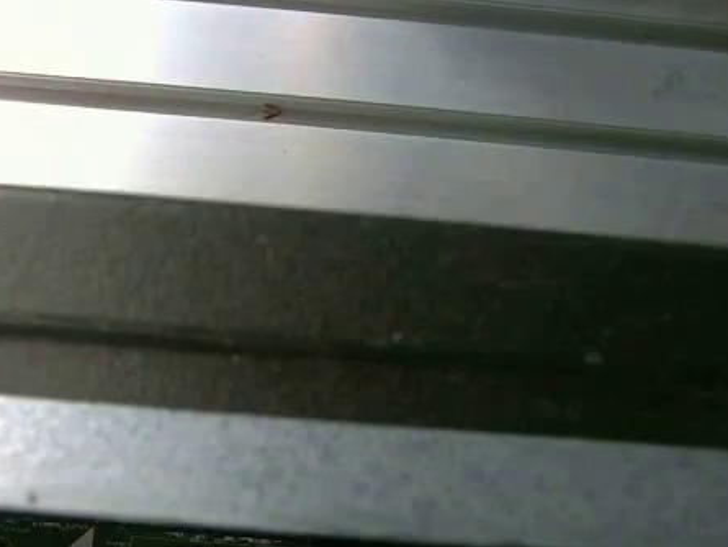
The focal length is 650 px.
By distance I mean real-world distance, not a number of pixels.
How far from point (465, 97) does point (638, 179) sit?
2.50 inches

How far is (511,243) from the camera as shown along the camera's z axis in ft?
0.125

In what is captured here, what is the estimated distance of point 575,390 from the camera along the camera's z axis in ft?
0.127

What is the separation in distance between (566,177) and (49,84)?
174 mm

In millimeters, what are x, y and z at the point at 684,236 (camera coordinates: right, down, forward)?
(104, -12, 223)

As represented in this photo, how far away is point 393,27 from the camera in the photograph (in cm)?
22.7

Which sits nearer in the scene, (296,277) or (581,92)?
(296,277)

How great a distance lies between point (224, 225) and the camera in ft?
0.119

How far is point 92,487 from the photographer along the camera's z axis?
0.114 feet

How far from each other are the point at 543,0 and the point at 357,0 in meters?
0.064

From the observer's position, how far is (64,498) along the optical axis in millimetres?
35

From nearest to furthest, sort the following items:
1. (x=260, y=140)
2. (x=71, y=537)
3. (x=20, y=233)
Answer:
(x=20, y=233) → (x=71, y=537) → (x=260, y=140)

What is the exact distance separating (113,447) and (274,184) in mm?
180

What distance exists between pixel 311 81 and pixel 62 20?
8.5cm

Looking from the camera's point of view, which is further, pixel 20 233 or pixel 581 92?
pixel 581 92

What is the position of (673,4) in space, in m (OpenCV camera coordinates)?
(0.106, -0.092, 0.239)

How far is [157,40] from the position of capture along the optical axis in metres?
0.216

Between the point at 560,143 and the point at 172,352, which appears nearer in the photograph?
the point at 172,352

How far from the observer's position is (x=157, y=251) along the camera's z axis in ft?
0.117

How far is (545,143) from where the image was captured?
227 mm

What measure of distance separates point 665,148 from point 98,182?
0.189m

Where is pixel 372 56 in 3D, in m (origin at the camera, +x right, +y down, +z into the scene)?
(0.002, -0.072, 0.224)

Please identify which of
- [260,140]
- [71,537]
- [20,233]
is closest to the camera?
[20,233]
